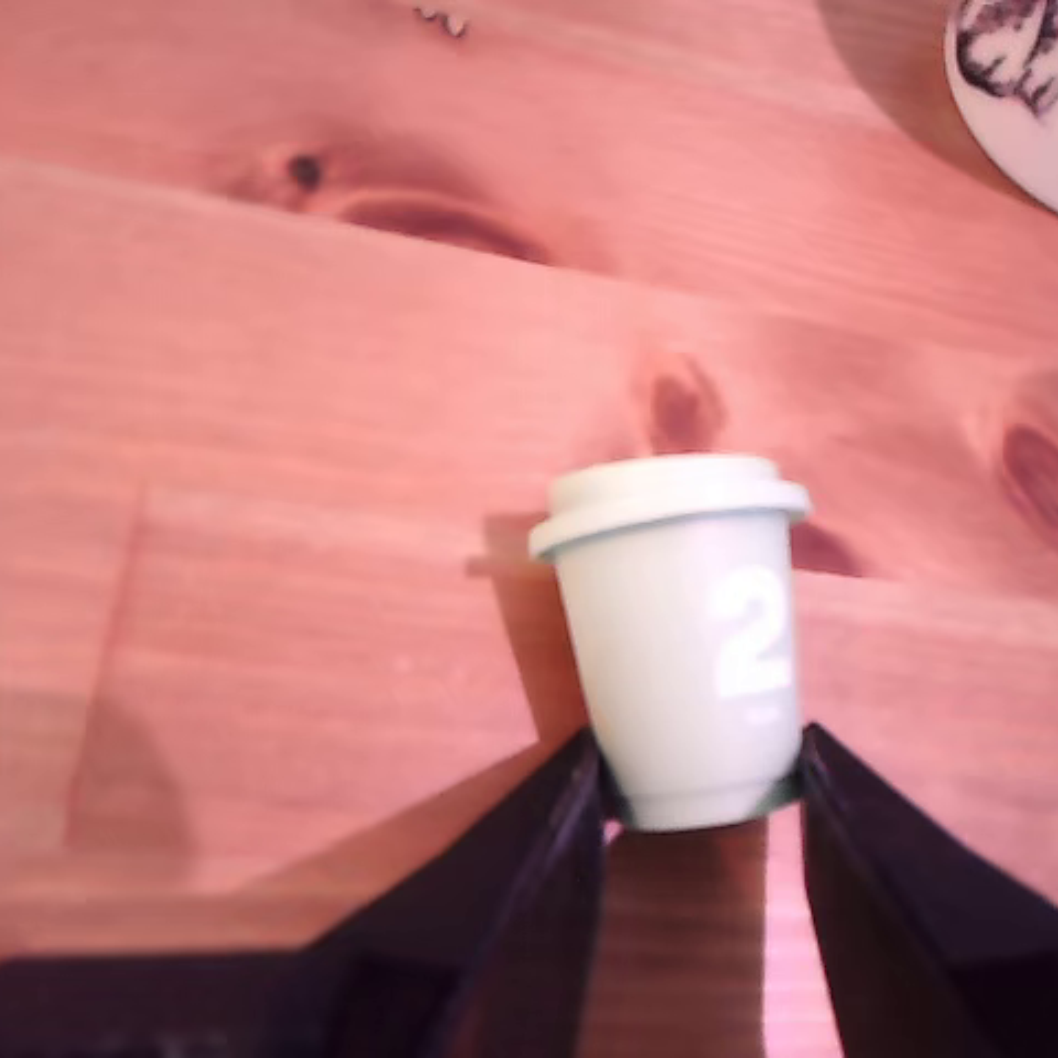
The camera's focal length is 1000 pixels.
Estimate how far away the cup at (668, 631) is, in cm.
11.6
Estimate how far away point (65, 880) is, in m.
0.12
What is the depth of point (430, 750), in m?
0.13
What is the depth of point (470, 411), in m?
0.15
